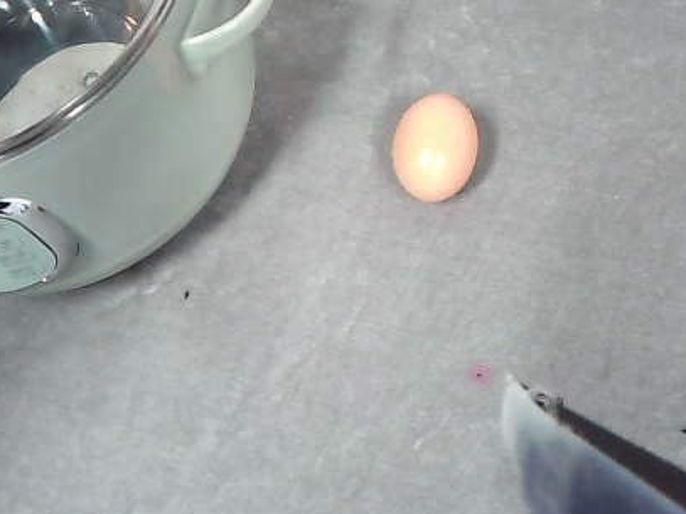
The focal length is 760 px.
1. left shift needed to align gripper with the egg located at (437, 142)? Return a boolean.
false
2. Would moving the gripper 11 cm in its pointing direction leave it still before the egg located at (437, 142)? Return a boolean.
true
